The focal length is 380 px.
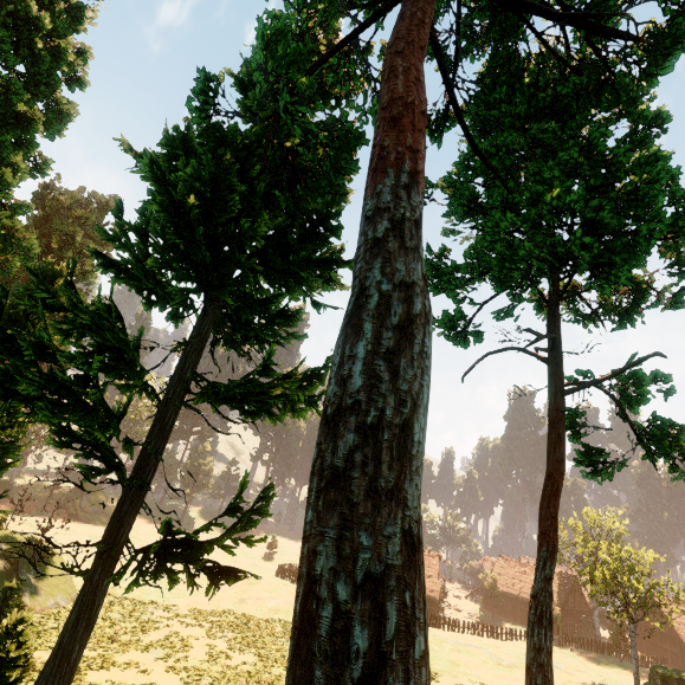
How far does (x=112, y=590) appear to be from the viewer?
101ft

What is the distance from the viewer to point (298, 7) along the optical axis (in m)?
8.81

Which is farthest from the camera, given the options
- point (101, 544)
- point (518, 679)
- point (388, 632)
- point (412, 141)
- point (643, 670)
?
point (643, 670)

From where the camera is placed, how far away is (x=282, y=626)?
31035mm

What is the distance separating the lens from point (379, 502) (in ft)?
8.87

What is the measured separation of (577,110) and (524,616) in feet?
219

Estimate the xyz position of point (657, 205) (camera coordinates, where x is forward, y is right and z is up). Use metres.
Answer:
(9.28, 7.79, 3.40)

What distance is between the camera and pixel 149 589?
3347 centimetres

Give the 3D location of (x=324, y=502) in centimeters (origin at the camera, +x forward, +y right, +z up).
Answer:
(276, -13, -116)

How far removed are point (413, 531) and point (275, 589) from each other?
138 ft

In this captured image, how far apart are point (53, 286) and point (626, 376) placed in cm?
2381

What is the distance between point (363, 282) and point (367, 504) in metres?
2.11

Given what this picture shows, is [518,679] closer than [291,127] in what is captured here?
No

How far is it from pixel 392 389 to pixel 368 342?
484mm

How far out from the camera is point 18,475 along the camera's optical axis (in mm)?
67465

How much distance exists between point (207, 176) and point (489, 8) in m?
11.4

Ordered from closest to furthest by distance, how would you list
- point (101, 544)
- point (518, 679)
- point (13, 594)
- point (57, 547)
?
point (57, 547), point (101, 544), point (13, 594), point (518, 679)

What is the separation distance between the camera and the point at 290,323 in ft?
55.3

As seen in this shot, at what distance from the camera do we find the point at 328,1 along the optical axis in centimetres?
842

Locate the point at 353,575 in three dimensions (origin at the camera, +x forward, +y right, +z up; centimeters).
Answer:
(249, 7, -152)

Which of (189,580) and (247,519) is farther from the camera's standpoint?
(247,519)

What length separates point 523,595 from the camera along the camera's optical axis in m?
57.0

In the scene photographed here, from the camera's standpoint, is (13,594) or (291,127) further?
(13,594)
